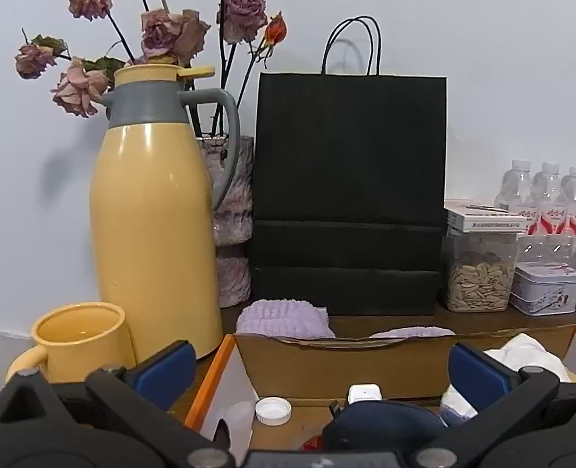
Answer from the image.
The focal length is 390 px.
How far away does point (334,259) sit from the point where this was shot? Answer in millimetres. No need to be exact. 521
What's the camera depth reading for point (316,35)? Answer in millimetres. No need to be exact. 567
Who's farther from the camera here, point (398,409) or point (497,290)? point (497,290)
